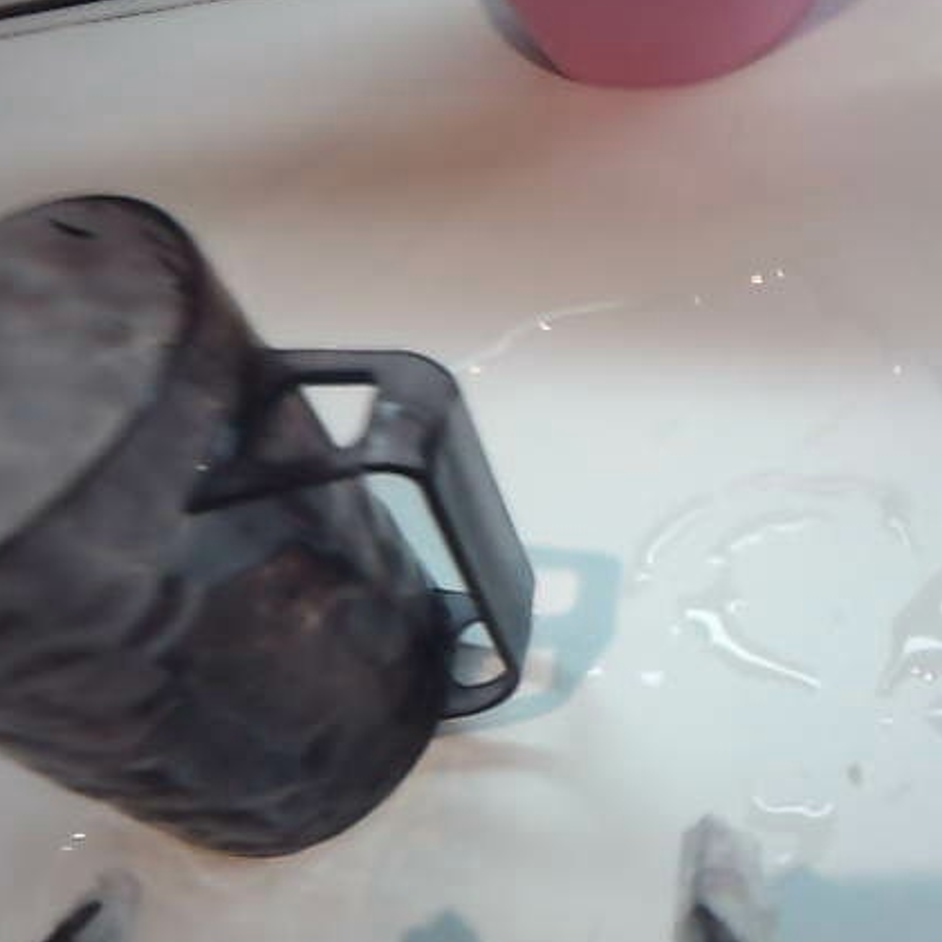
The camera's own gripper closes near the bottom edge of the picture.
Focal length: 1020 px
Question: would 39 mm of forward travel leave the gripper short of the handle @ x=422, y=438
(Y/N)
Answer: Y

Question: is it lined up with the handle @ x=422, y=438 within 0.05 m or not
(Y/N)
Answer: Y

